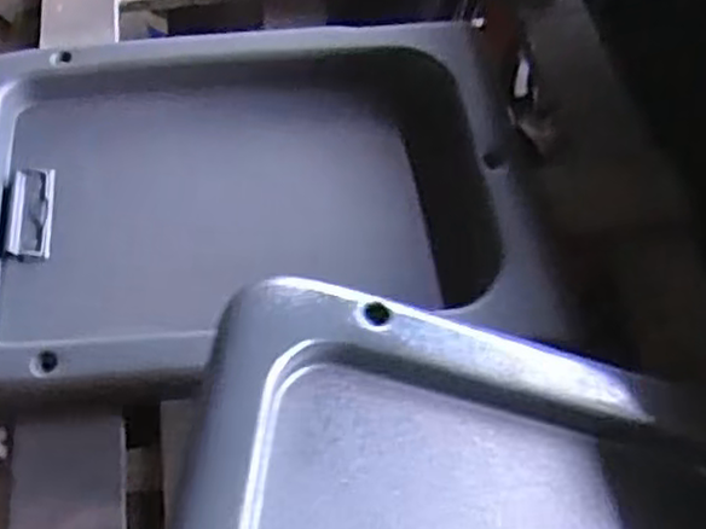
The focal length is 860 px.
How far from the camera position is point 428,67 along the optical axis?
0.626 meters

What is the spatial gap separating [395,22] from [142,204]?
0.246m

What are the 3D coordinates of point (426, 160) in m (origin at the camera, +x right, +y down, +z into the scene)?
(0.052, -0.077, 0.638)

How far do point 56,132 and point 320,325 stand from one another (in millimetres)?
308

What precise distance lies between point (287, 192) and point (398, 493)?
0.279 m

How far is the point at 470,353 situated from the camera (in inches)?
18.48

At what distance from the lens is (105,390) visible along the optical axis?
51.6 cm

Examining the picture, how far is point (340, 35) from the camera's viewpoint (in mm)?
664

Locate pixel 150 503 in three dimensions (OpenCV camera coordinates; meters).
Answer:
(-0.192, 0.224, 0.805)

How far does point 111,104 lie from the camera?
63.8 cm

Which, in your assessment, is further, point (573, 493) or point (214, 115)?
point (214, 115)

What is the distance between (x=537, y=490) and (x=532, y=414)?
0.040 metres

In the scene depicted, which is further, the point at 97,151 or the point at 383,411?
the point at 97,151

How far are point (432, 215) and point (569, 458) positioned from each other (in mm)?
217

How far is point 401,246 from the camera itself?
0.649 meters

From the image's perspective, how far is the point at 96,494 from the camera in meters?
0.492

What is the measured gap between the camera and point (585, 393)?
0.484m

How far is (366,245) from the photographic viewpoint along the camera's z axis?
0.654m

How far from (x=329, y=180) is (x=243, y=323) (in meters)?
0.236

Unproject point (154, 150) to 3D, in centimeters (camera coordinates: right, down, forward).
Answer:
(-15.4, -8.8, 64.7)

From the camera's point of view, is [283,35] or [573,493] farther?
[283,35]
